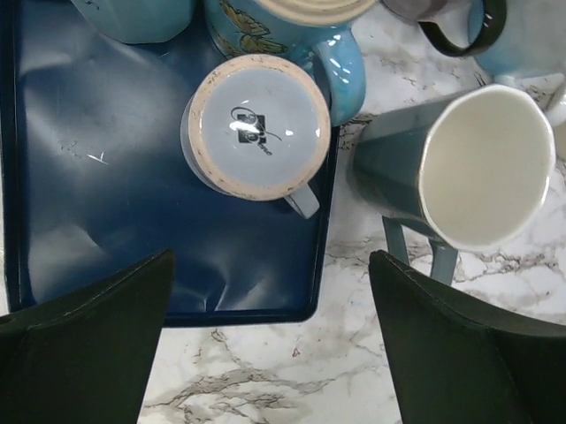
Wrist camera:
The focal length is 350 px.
Tell me which way, left or right, the TCP should go for the small handle at (488, 30). Tell me briefly.
Pretty sure it's right.
I'm aiming for the butterfly-printed blue mug at (297, 31): left or right from here? Tell me briefly.
right
If the gripper moves 80 millimetres in the direction it points, is it still short of the small handle at (488, 30), or not? (Y/N)
Y
